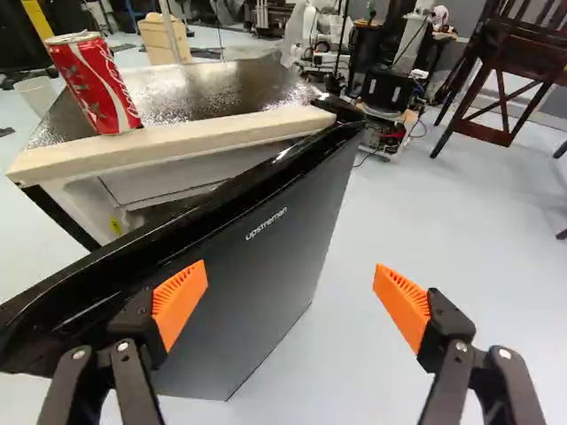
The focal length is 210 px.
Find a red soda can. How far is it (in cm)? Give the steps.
Location: (95, 85)
Edges: (74, 93), (119, 71)
Size in pixels = sqrt((119 - 74)**2 + (93 - 71)**2) = 50 px
Physical size ~ 5.7 cm
Distance = focal length * physical size / size in pixels = 210 * 5.7 / 50 = 23.9 cm
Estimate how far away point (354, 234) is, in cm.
122.0
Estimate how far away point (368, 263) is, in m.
1.09
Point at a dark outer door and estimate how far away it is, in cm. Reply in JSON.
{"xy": [275, 238], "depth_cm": 32.9}
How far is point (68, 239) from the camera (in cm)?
110.6
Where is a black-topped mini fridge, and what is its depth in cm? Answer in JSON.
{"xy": [217, 88], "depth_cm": 41.0}
